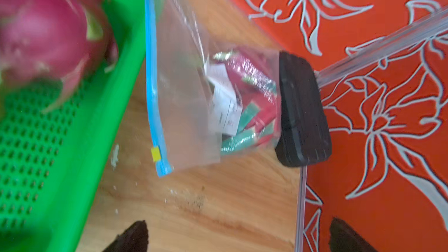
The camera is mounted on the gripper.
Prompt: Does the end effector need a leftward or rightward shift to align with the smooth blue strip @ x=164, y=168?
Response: left

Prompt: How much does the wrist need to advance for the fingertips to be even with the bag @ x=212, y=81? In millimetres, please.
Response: 234 millimetres

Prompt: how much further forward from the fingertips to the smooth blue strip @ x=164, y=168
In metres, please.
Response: 0.101 metres

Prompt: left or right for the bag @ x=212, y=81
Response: left

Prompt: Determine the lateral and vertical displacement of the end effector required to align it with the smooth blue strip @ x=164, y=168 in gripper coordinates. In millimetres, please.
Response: left 81 millimetres, then down 48 millimetres

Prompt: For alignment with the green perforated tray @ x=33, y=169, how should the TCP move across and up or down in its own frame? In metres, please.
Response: left 0.229 metres, then down 0.055 metres

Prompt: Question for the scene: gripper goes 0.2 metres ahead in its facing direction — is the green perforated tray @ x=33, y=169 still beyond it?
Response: no

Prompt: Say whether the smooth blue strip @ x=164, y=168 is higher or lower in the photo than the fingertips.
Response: higher

